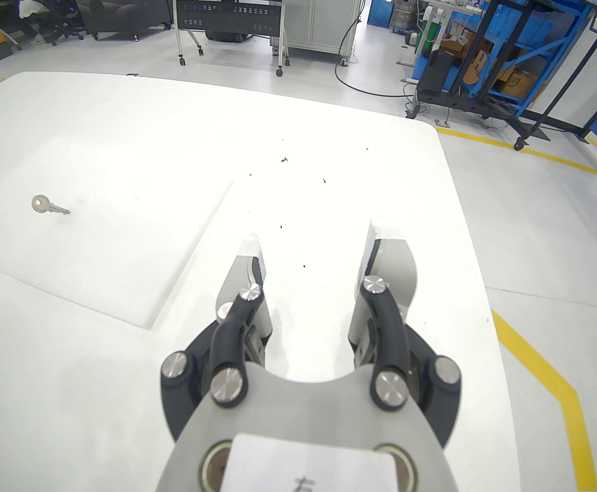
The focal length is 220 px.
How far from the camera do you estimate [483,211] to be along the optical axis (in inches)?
48.91

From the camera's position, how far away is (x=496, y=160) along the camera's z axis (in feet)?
5.263

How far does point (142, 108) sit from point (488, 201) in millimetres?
1667

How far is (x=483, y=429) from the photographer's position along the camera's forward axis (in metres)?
0.163

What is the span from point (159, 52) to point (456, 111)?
345.1cm

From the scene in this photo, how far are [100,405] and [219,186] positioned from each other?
23.8cm

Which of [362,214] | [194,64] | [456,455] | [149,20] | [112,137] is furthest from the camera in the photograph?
[149,20]

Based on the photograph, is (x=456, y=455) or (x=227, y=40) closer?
(x=456, y=455)

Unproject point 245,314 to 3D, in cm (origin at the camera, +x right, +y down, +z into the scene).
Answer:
(-2.1, 2.9, 8.1)

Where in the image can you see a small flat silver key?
(48, 206)

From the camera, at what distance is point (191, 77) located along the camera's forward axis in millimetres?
2136

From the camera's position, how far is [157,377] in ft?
0.535

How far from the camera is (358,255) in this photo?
0.245m

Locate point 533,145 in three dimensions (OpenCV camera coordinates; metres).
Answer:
(1.990, -0.791, 1.826)

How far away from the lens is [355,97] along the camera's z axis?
6.989 ft

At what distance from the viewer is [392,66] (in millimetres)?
2795

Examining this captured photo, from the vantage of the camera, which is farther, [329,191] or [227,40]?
[227,40]

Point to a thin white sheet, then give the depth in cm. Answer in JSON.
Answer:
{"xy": [115, 261], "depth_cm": 21.0}

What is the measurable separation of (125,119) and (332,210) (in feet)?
1.262
